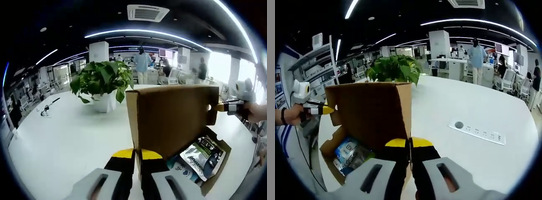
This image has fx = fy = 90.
the silver-black pouch at (203,156) vs pixel (139,45) farther: pixel (139,45)
d(the silver-black pouch at (203,156), pixel (126,74)): 0.49 m
line length pixel (96,68) to pixel (181,64): 3.67 m
lens-to-pixel (181,64) distance: 2.95 m
depth reading for pixel (126,74): 0.44 m
pixel (158,44) depth estimate: 4.70 m
nearest to cam (pixel (175,77)|pixel (186,129)): pixel (186,129)
